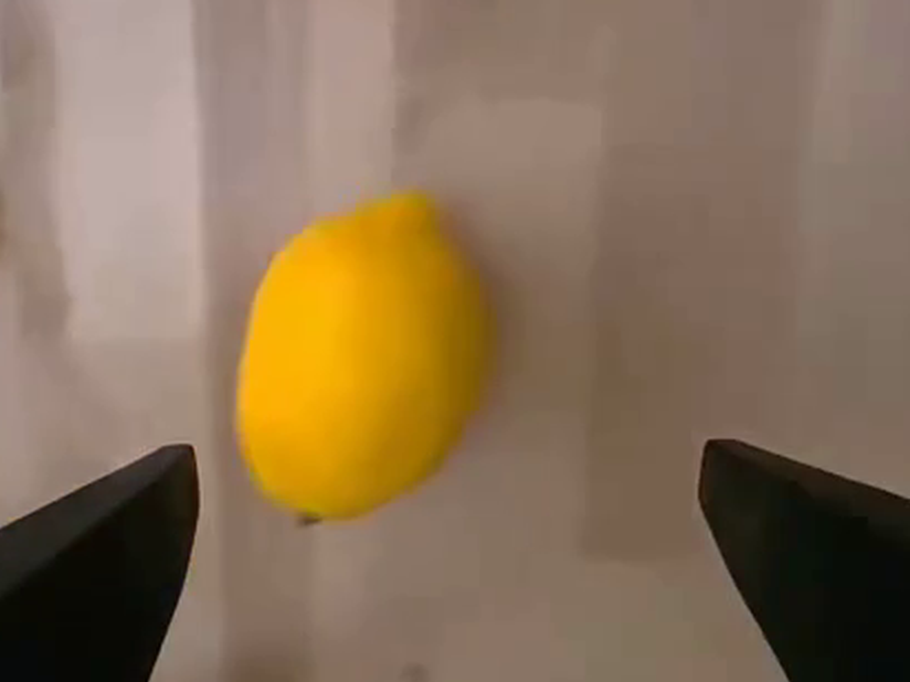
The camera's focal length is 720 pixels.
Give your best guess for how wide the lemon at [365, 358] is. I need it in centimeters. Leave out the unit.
5.6
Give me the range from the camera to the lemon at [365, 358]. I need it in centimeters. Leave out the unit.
13.1
